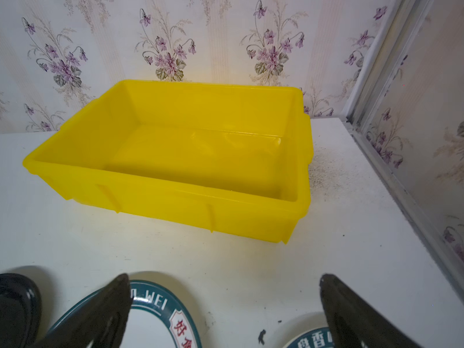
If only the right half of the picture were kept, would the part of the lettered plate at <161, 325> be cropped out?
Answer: Yes.
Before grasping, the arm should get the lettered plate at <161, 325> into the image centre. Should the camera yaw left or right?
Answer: Left.
